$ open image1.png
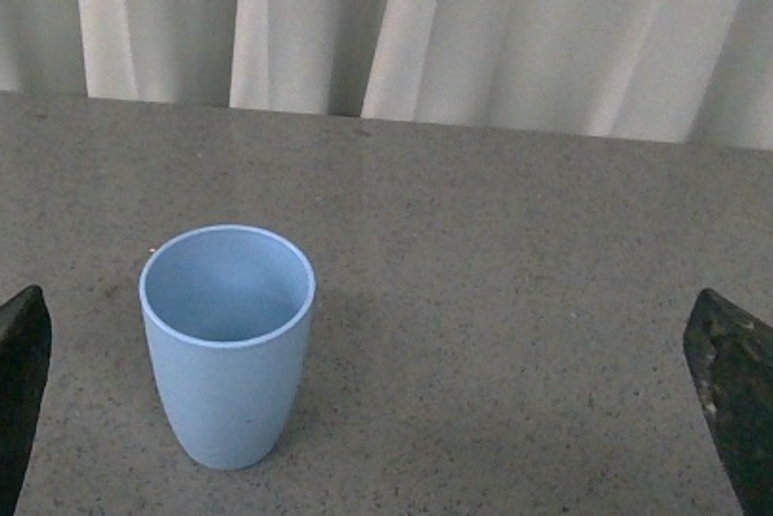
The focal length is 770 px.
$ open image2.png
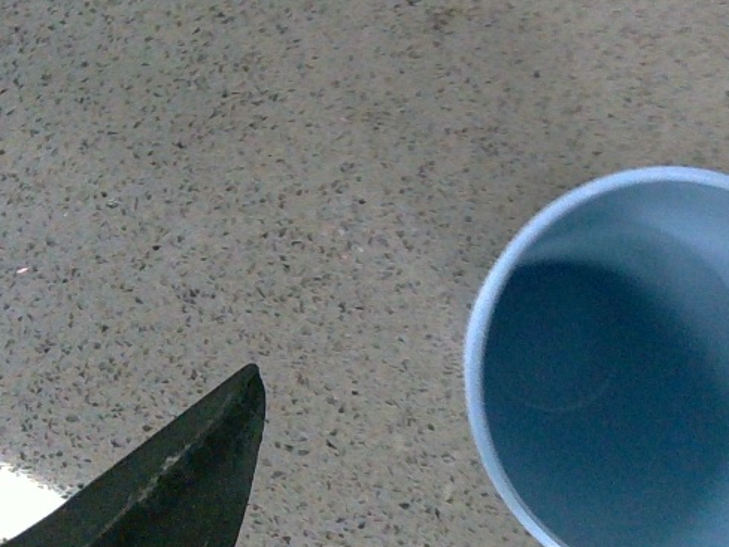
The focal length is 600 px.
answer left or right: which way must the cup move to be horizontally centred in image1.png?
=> right
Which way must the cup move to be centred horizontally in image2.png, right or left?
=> left
